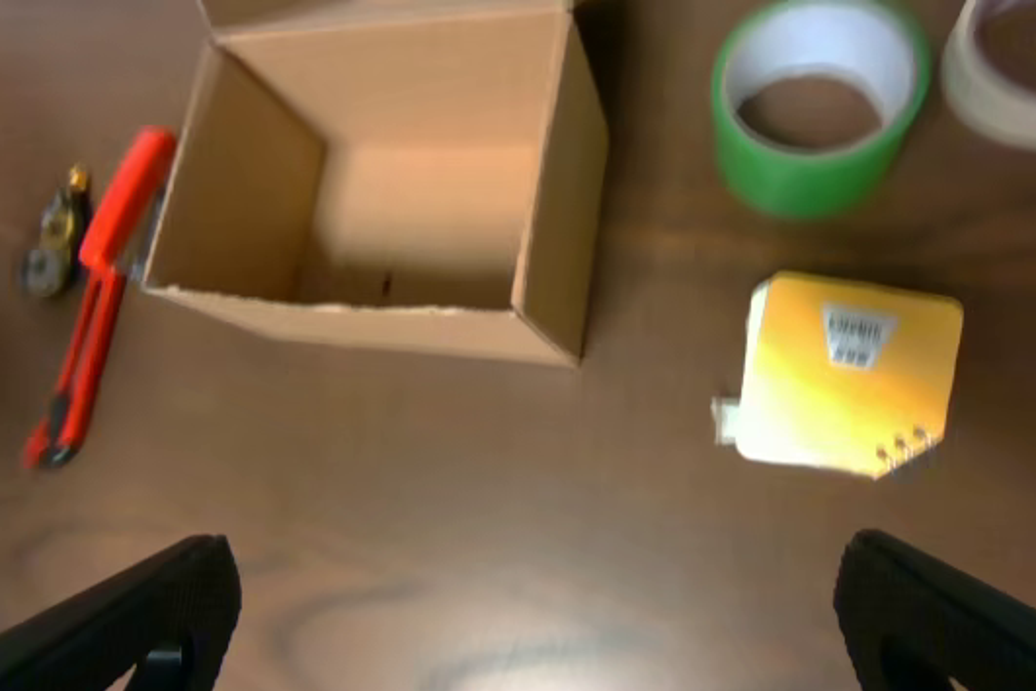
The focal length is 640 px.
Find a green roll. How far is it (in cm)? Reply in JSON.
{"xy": [853, 41], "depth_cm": 29.8}
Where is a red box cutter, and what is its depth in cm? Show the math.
Pixel: (137, 182)
Opposite edges: (43, 468), (150, 127)
Span in pixels = √((150 - 43)² + (468 - 127)²) = 357 px
True span ≈ 23.7 cm
Distance from the camera = focal length × true span / span in pixels = 640 × 23.7 / 357 = 42.5 cm
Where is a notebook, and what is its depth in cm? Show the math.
Pixel: (853, 342)
Opposite edges: (821, 467), (852, 282)
Span in pixels = √((852 - 821)² + (467 - 282)²) = 188 px
True span ≈ 8.3 cm
Distance from the camera = focal length × true span / span in pixels = 640 × 8.3 / 188 = 28.3 cm
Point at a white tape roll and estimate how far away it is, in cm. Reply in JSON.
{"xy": [1031, 120], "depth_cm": 27.8}
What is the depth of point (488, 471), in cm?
33.1
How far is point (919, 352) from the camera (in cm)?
26.8
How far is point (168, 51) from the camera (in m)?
0.482
